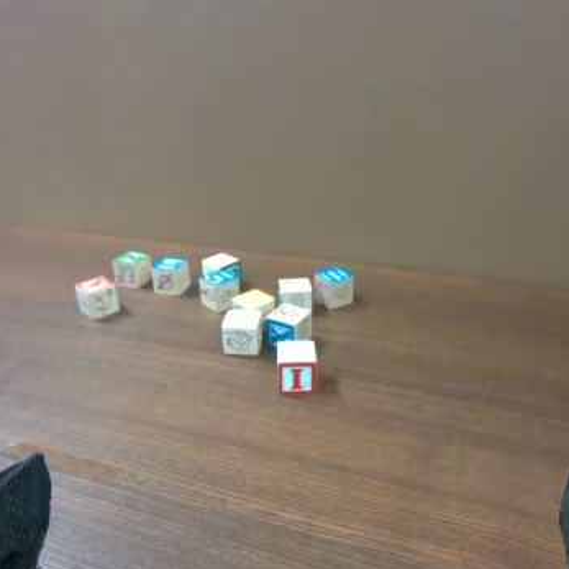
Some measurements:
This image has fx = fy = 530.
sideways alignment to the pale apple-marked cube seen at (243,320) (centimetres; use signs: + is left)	5.7
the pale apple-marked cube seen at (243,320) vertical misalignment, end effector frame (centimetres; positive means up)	-14.0
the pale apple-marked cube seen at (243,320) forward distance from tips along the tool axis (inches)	13.2
